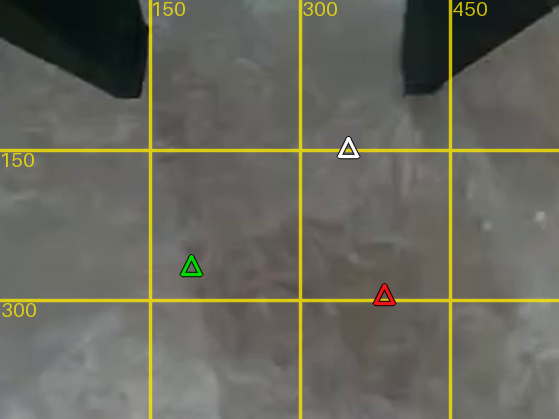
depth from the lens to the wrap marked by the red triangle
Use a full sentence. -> The z-distance from the camera to the wrap marked by the red triangle is 9.9 cm.
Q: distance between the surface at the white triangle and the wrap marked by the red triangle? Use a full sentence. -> The direct distance between the surface at the white triangle and the wrap marked by the red triangle works out to 2.3 cm.
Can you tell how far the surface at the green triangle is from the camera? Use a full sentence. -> The range from the camera to the surface at the green triangle is 10.4 cm.
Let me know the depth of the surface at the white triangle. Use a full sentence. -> From where the picture was taken, the surface at the white triangle is about 10.3 cm away.
